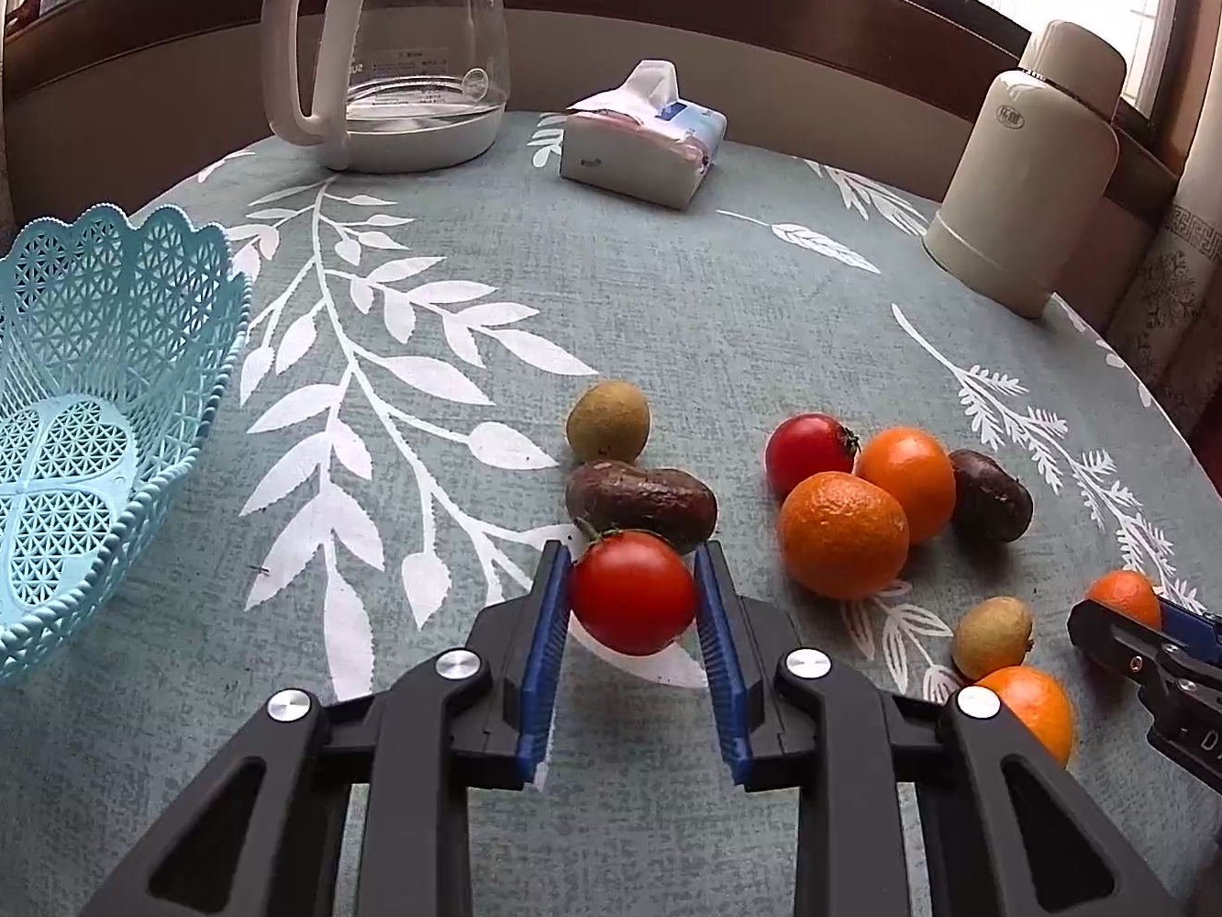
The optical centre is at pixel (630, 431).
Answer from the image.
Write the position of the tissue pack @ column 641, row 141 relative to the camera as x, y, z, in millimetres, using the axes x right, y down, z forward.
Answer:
[9, -176, 329]
